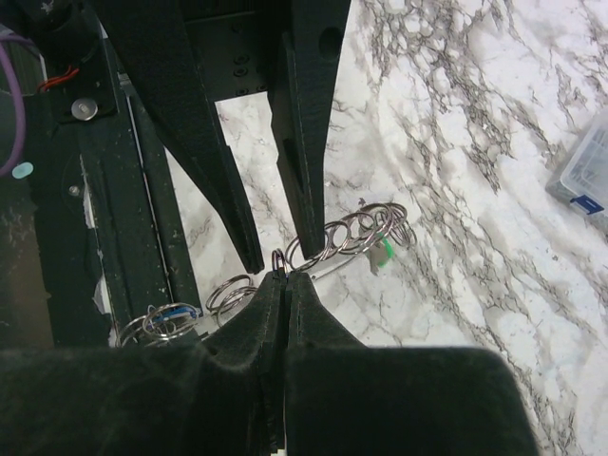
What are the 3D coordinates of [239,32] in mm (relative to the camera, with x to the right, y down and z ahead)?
(-24, -70, 130)

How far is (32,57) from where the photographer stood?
458 mm

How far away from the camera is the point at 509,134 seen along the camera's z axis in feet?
1.576

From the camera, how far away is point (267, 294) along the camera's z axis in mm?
113

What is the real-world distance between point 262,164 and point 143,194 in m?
0.142

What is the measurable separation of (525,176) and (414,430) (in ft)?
1.715

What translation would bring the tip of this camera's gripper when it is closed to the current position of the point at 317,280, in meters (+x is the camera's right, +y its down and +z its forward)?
(0.018, 0.037, 0.272)

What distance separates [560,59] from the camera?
51.3cm

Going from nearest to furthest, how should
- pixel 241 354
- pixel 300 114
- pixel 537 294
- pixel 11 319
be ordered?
1. pixel 241 354
2. pixel 300 114
3. pixel 11 319
4. pixel 537 294

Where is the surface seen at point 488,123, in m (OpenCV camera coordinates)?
(0.237, -0.140, 0.482)

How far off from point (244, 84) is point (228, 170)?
0.181 ft

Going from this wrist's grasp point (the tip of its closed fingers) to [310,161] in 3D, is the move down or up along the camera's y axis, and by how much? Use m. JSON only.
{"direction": "up", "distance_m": 0.044}

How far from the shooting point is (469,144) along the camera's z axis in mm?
473

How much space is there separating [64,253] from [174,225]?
0.122m

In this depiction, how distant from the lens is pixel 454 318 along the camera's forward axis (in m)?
0.422

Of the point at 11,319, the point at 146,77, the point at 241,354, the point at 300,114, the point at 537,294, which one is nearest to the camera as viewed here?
the point at 241,354

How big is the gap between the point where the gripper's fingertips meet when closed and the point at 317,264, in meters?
0.276

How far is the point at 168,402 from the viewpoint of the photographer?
1.22 inches

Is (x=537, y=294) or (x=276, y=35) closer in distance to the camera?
(x=276, y=35)

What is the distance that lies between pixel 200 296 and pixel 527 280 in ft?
1.246

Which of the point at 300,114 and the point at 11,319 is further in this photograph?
the point at 11,319

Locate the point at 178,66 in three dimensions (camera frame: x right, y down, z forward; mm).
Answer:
(-36, -45, 102)

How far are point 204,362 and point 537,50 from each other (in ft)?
2.089

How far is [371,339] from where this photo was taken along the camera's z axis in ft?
1.347

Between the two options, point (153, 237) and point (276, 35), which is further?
point (153, 237)

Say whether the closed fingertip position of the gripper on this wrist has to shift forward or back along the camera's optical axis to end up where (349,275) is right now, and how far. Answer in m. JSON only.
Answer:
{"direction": "forward", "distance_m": 0.276}

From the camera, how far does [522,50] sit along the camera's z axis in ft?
1.679
